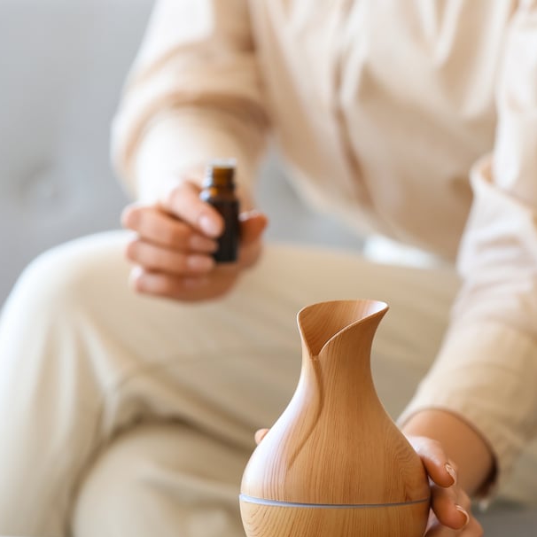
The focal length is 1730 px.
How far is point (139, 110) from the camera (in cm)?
148.3
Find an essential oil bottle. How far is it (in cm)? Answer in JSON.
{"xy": [223, 206], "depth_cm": 110.2}
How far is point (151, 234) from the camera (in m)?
1.131
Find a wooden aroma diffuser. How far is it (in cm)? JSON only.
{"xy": [334, 466], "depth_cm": 82.6}
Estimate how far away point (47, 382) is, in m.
1.149
